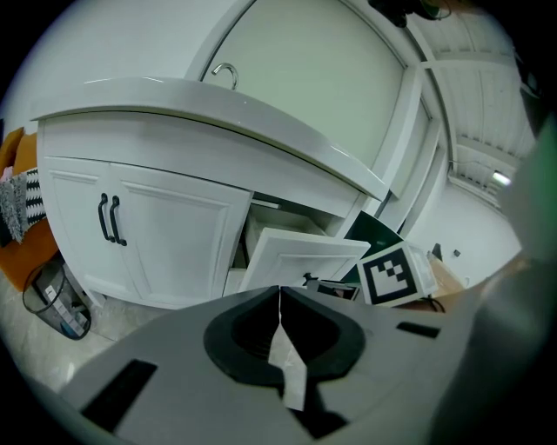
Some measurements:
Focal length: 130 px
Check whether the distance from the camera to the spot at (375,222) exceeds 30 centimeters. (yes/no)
yes

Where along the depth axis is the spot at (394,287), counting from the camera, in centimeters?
10 centimeters

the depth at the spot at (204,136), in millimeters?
177 millimeters

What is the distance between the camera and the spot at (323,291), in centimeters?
20 centimeters

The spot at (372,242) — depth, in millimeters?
617 millimeters

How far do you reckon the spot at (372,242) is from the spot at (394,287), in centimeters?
64 centimeters

